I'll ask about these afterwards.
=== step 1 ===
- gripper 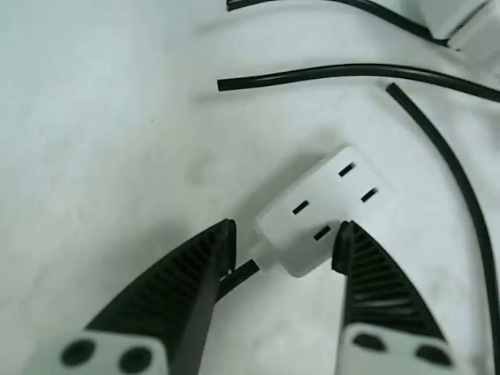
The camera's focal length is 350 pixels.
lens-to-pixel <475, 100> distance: 0.176 m
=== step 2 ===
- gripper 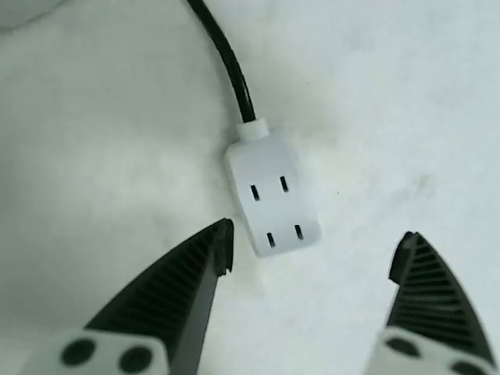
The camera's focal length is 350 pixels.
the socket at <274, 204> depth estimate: 0.156 m
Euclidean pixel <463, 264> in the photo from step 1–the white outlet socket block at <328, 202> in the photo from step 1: 0.072 m
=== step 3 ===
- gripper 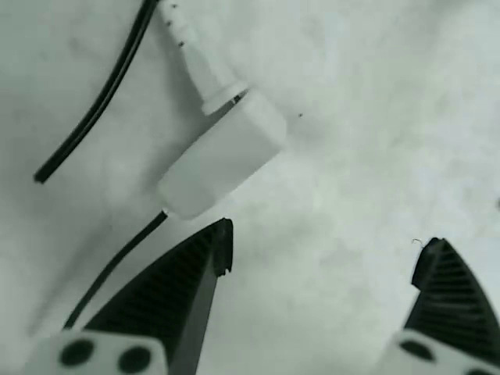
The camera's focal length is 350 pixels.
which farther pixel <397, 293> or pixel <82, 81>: pixel <397, 293>
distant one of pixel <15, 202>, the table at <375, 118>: pixel <15, 202>
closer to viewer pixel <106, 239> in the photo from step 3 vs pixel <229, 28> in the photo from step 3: pixel <229, 28> in the photo from step 3
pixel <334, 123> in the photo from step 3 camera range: 0.149 m
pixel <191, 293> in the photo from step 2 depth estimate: 0.095 m
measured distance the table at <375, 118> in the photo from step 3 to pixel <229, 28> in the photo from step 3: 0.069 m
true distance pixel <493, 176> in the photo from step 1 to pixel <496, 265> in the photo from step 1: 0.041 m
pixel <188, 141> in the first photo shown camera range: 0.182 m
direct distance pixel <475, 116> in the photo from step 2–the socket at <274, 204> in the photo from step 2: 0.092 m
